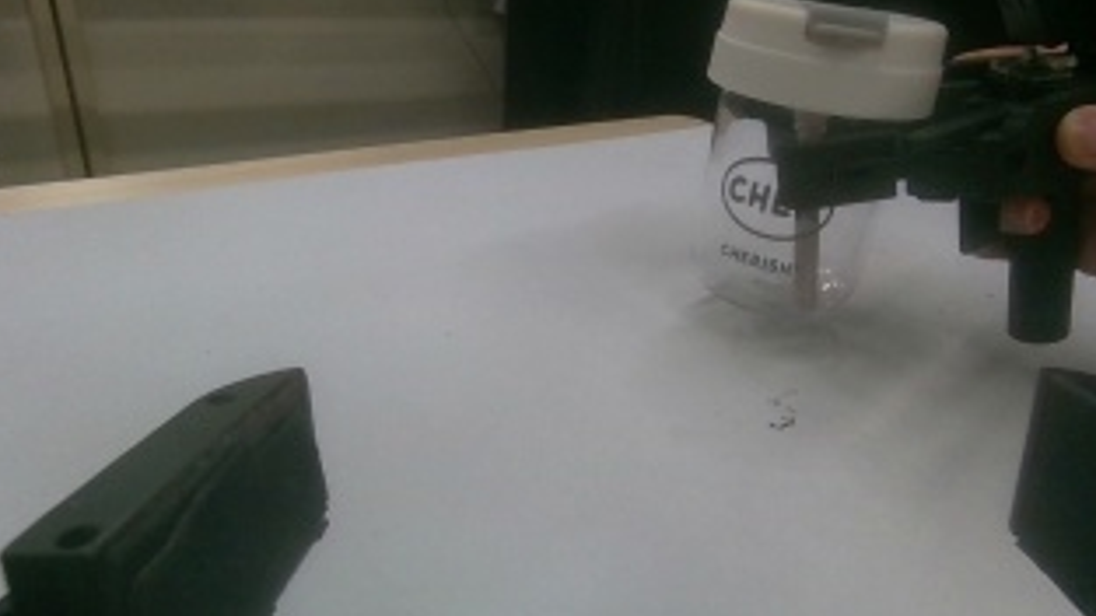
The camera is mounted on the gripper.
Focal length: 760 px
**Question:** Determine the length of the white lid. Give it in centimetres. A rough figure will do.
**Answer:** approx. 8 centimeters

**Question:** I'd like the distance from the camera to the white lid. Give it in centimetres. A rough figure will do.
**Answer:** approx. 25 centimeters

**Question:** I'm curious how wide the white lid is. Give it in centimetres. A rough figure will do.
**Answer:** approx. 3 centimeters

